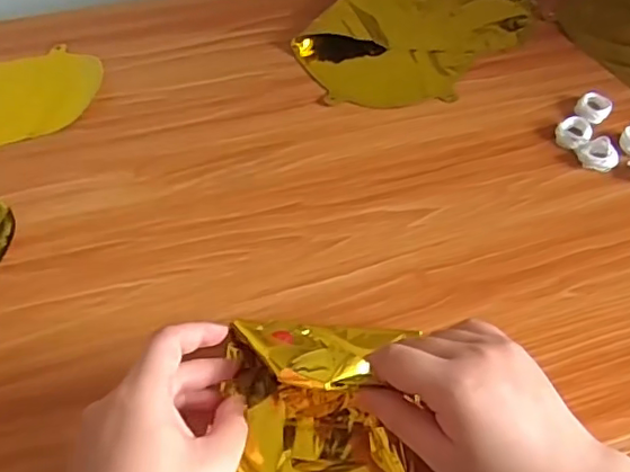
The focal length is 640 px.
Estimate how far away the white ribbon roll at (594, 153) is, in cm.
52.5
